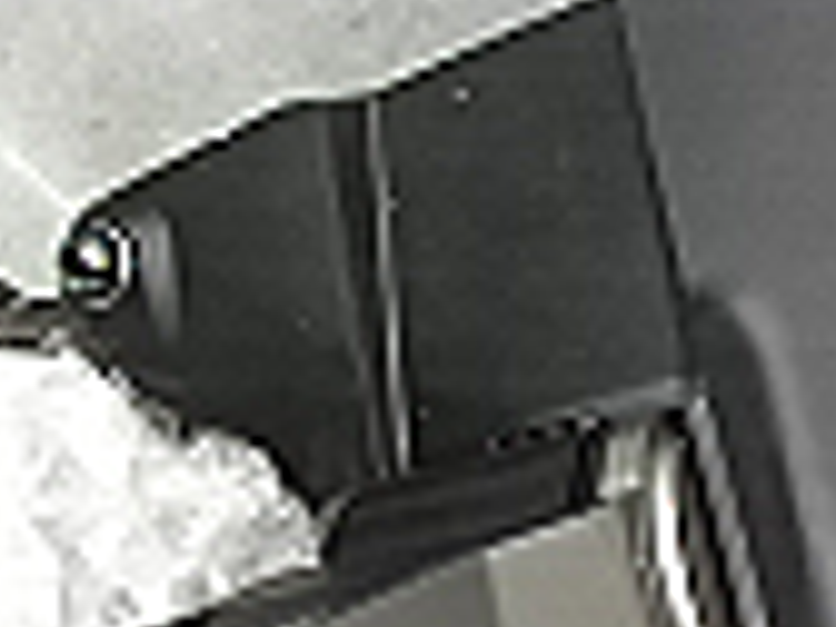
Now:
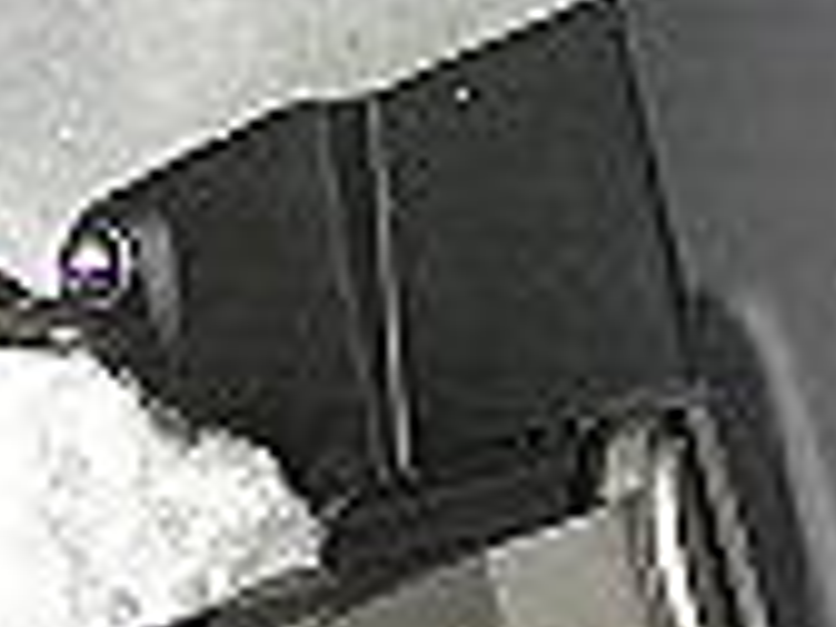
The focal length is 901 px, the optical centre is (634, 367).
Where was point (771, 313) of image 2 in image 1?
[769, 313]
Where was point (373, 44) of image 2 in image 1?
[370, 43]
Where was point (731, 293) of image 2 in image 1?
[730, 293]
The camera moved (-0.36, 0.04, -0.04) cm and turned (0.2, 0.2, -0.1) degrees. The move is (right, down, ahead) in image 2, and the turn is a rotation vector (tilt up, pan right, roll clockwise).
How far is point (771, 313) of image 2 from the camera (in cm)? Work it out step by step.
Match in image 1: (769, 313)
Lens distortion: small
Without the rotation = (769, 313) rotated by (-0.2, -0.2, 0.1) degrees = (766, 316)
Shift in x = 766 - 771 = -5 px, too small to triangulate
Depth: about 40.4 cm
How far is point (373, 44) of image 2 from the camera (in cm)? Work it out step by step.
Match in image 1: (370, 43)
Lens distortion: small
Without the rotation = (370, 43) rotated by (-0.2, -0.2, 0.1) degrees = (367, 46)
Shift in x = 367 - 373 = -6 px, too small to triangulate
Depth: about 82.3 cm
